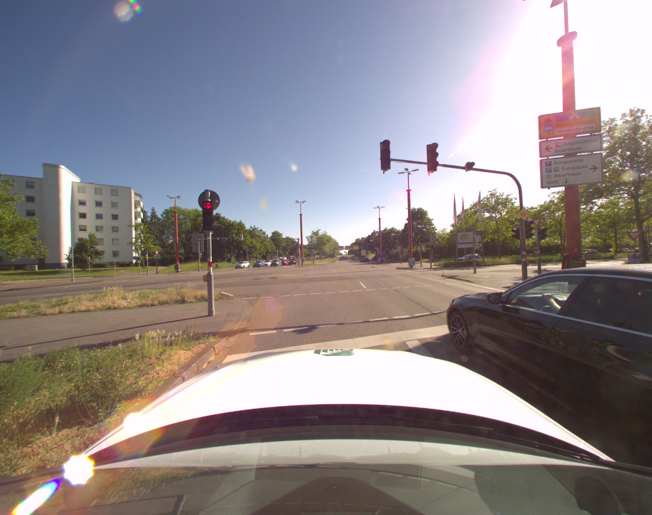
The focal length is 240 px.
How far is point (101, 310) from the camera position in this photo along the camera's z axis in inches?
325

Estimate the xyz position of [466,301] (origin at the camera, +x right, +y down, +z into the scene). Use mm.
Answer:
(2076, 679, 3732)

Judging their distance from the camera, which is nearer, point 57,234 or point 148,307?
point 148,307

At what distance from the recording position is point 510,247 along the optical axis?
70682 millimetres

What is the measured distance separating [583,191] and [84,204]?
285 feet

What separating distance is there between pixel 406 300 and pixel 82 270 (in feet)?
200

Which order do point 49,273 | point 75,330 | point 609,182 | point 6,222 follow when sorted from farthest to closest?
point 49,273, point 6,222, point 609,182, point 75,330

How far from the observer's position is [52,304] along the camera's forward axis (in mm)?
8843

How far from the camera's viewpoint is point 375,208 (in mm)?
55439

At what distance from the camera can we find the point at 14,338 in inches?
208

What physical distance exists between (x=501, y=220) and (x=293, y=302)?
40992mm

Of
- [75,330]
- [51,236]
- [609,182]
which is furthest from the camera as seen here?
[51,236]

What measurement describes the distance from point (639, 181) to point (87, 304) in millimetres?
36992

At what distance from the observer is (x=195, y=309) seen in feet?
25.5

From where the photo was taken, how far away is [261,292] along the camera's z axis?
11549 mm

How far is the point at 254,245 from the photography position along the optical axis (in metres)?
77.6

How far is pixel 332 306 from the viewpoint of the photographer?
7.89 metres

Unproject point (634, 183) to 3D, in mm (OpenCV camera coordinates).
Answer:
(28515, -6717, 22910)

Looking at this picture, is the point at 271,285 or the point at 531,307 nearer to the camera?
the point at 531,307

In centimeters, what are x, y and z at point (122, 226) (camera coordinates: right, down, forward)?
(-4781, -665, 5619)

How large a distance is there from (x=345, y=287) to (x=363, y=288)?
3.40ft

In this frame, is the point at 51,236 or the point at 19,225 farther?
the point at 51,236

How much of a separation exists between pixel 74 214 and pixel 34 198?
6556mm
